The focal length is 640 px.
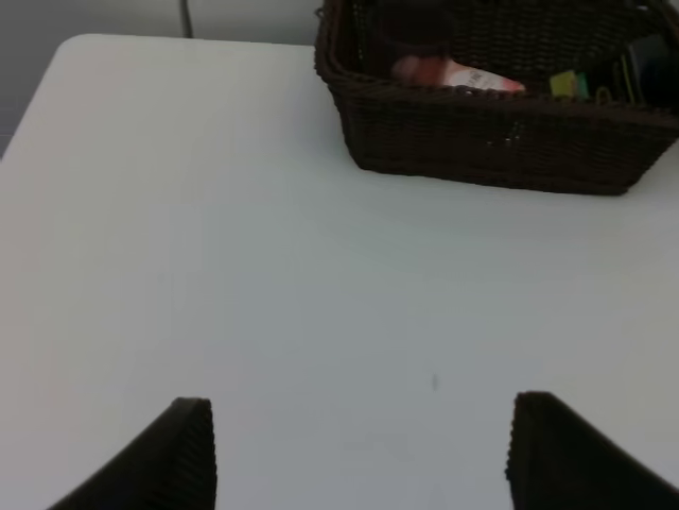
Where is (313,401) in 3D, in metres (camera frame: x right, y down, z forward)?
(-0.020, 0.090, 0.408)

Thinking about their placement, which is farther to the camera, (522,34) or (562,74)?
(522,34)

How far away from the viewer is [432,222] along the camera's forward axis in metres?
0.512

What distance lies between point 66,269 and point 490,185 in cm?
33.8

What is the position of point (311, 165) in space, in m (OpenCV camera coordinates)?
(-0.029, -0.079, 0.545)

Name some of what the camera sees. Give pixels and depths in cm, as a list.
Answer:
- dark basket [498,149]: 50.1 cm
- pink bottle [455,74]: 57.1 cm

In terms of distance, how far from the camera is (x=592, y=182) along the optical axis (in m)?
0.522

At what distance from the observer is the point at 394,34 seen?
54.6 cm

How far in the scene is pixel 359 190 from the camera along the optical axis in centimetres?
52.9

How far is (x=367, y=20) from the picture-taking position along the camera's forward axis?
559 millimetres

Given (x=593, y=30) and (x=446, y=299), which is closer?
(x=446, y=299)

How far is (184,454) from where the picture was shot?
0.101m

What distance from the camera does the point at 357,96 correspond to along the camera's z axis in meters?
0.465

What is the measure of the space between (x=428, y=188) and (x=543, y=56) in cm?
18.9

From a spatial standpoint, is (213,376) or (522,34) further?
(522,34)

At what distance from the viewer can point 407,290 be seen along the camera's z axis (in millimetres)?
467

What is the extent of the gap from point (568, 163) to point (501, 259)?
3.72 inches

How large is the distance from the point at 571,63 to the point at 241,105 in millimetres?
309
